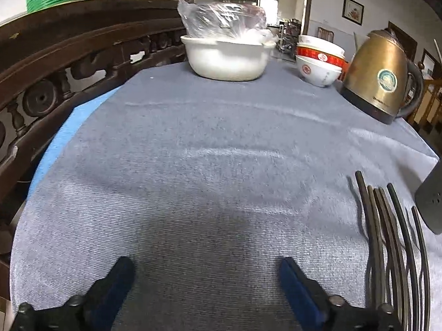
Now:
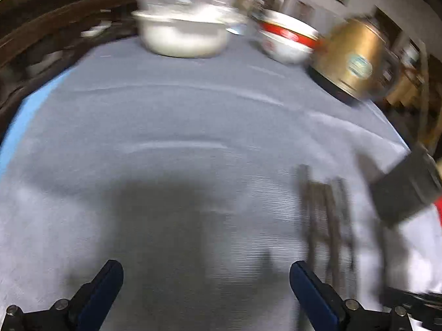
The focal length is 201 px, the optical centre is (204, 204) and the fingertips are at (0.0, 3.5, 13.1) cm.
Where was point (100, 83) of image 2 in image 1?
[150, 99]
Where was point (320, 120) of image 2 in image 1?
[361, 135]
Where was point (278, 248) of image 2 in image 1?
[343, 249]
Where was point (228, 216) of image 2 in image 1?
[294, 217]
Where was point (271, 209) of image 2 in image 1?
[333, 212]
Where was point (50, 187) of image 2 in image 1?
[98, 184]
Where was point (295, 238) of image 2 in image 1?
[356, 240]
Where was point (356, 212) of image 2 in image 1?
[405, 217]
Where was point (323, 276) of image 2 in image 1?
[384, 276]
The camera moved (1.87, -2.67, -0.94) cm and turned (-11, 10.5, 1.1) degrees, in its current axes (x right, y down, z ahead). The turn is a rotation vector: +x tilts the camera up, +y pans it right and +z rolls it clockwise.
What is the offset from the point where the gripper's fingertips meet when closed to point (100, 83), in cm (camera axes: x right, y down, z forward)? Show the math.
In image 1: (150, 99)
Lens distortion: too large to triangulate
Depth by eye: about 21.2 cm
Right of the camera: about -14.3 cm
Down from the camera: about -16.8 cm
Offset = (right, down, depth) - fingertips = (-14.3, -16.8, 21.2) - (0.0, 3.5, 13.1) = (-14.3, -20.3, 8.1) cm
Would closing now pinch that exact spot? no
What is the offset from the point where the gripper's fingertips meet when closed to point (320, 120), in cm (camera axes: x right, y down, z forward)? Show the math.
In image 1: (361, 135)
Lens distortion: too large to triangulate
Depth by eye: about 24.0 cm
Right of the camera: about 17.1 cm
Down from the camera: about -12.4 cm
Offset = (right, down, depth) - fingertips = (17.1, -12.4, 24.0) - (0.0, 3.5, 13.1) = (17.1, -15.9, 10.9) cm
Would closing now pinch that exact spot? no
